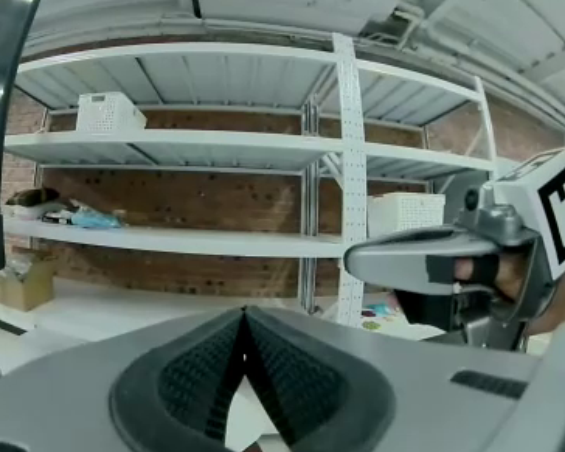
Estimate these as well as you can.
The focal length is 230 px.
nearer item, the surface at (194, 202) vs the surface at (336, 86) - The surface at (336, 86)
line length the surface at (385, 317) to the surface at (50, 154) - 2.022 metres
camera depth of the surface at (244, 36) - 1.392 metres
